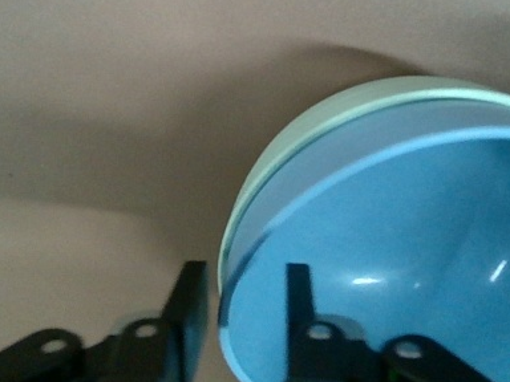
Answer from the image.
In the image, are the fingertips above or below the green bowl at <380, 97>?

below

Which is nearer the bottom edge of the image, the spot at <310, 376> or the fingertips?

the spot at <310, 376>

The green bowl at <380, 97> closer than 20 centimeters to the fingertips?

yes

